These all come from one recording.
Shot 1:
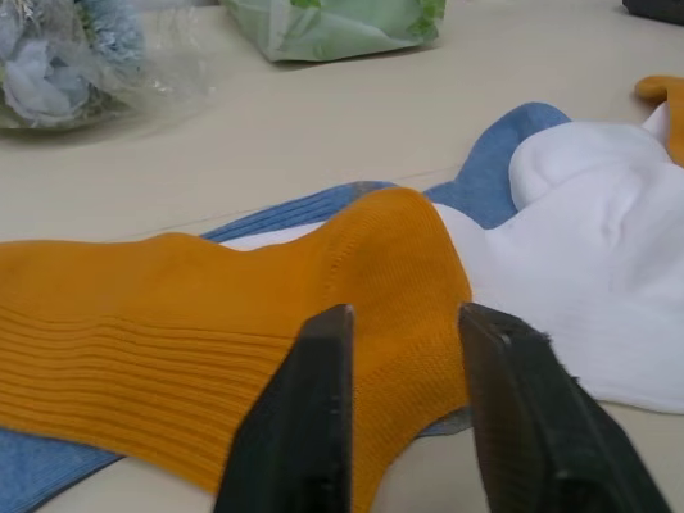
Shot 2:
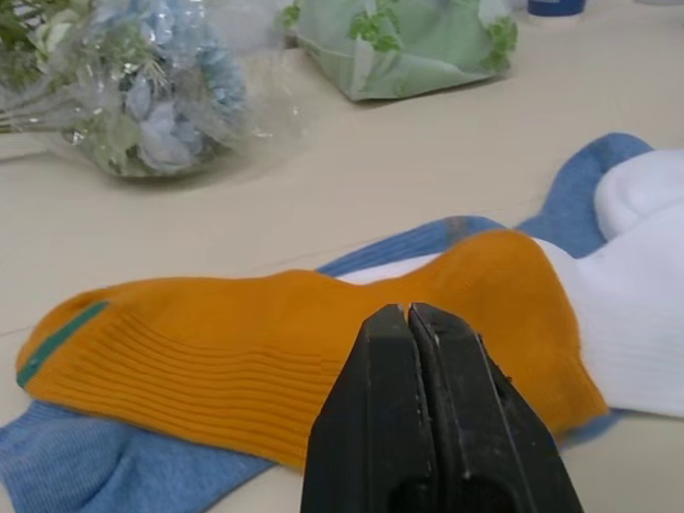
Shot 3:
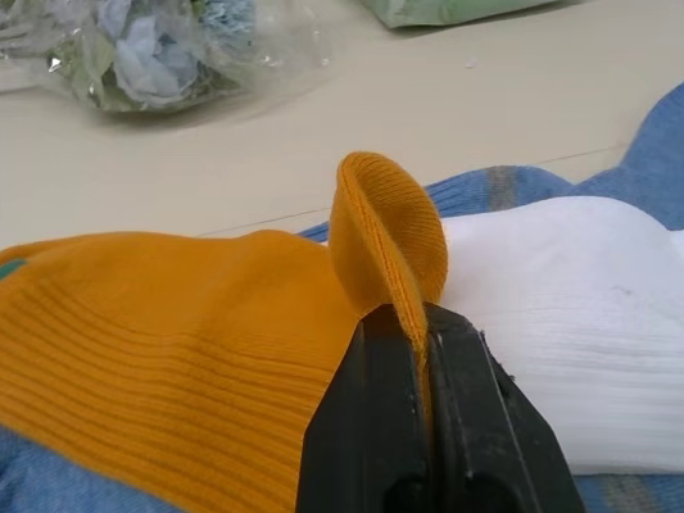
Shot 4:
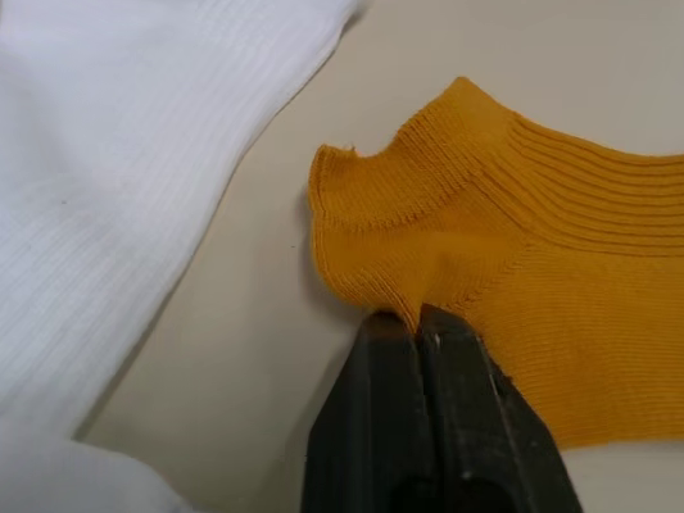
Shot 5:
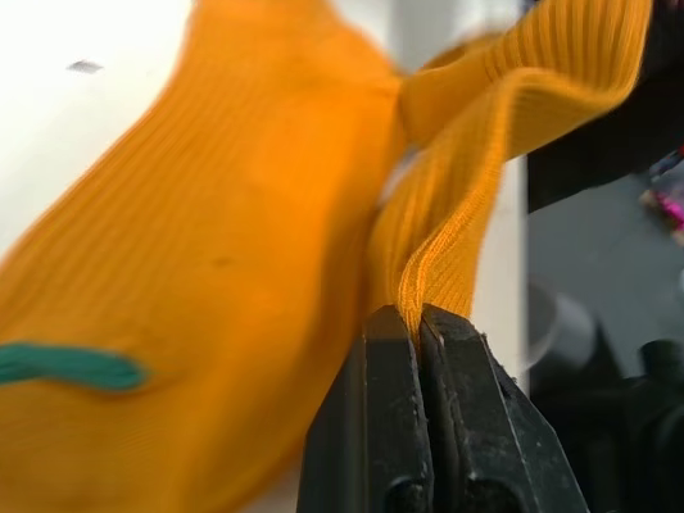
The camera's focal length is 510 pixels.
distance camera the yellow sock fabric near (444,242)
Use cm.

Maybe 10.5cm.

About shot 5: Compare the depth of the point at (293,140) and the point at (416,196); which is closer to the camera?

The closer one is the point at (416,196).

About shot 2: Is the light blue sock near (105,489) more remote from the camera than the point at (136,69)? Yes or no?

No.

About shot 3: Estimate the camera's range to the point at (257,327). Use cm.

12.6cm, roughly.

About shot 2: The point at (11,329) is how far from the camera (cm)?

The camera is 22.9cm from the point at (11,329).

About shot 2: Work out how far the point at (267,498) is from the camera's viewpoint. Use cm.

Depth: 15.3cm.

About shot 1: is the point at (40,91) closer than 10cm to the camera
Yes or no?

No.

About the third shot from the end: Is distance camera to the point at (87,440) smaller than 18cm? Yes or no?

Yes.

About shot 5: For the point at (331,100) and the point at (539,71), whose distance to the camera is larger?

The farther one is the point at (331,100).

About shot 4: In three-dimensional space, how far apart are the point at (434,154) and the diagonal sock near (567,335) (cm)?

About 4.6cm.

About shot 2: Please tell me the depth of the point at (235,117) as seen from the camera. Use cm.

Somewhere near 32.9cm.

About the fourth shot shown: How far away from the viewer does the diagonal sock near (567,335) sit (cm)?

The camera is 9.7cm from the diagonal sock near (567,335).

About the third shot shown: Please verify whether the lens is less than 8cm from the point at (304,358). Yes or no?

No.

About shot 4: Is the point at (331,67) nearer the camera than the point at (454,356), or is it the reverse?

The point at (454,356) is closer to the camera.

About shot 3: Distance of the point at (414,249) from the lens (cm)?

That's 11.1cm.

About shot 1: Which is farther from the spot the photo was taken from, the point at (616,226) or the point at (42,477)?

the point at (616,226)

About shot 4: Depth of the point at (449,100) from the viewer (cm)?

Roughly 10.9cm from the viewpoint.

